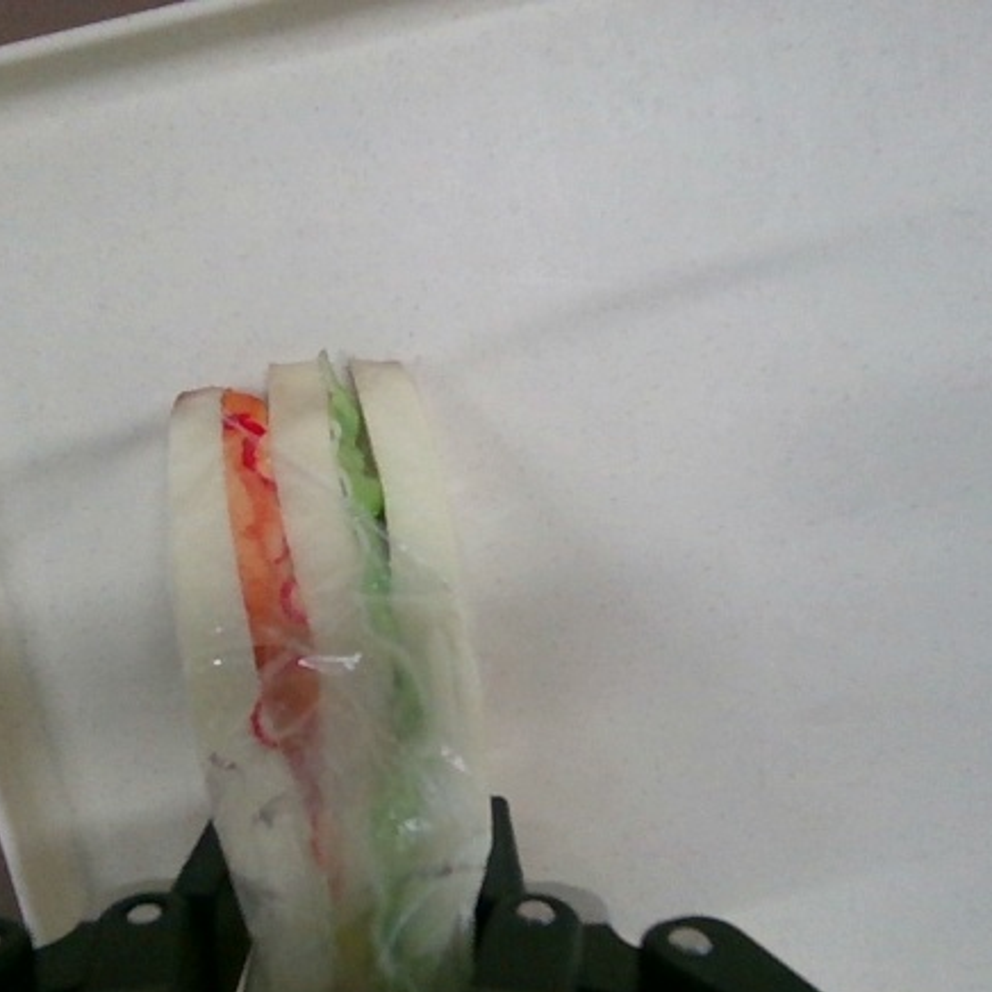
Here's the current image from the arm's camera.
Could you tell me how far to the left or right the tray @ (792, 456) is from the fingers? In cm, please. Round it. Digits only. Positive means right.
9

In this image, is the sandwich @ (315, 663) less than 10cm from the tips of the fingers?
Yes.

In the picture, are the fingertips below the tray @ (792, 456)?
Yes.

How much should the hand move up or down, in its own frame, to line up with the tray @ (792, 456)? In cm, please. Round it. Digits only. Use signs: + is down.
-7

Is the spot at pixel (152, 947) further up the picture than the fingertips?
No.

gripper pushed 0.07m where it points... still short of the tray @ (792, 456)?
No.

